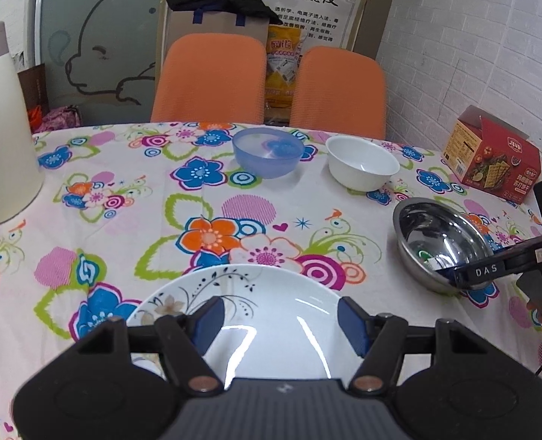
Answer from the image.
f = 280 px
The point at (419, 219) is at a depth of 12.2 in.
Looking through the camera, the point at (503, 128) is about 16.9 in away.
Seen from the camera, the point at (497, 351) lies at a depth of 2.2 in.
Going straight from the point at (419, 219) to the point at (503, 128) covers 15.6 in.
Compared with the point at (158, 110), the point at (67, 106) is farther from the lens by 12.6 in.
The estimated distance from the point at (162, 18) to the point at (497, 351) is 58.2 in.
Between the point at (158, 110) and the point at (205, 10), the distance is 19.3 in.
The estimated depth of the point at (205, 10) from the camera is 34.3 in.
